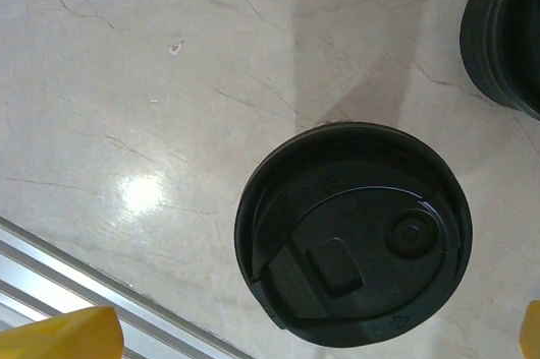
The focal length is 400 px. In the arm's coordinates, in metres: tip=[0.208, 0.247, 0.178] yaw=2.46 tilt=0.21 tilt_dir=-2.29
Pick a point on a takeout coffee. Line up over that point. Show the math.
Takeout coffee: pixel (354, 232)
Going straight down, the gripper lands at: (317, 249)
Offset right in the image ~ 0.012 m
Offset up in the image ~ 0.006 m
Image right, in the arm's axes = (cos(yaw), sin(yaw)) = (cos(2.46), sin(2.46)) = (-0.777, 0.630)
Image up, in the arm's axes = (-sin(yaw), cos(yaw)) = (-0.630, -0.777)
Move = offset right * image right + offset up * image up = 0.012 * (-0.777, 0.630) + 0.006 * (-0.630, -0.777) = (-0.013, 0.003) m
Target = tip + move = (0.208, 0.247) + (-0.013, 0.003) = (0.195, 0.250) m
Length of the move = sqrt((-0.013)**2 + 0.003**2) = 0.013 m
Lined up already (within 0.02 m)? 0.013 < 0.02, so yes
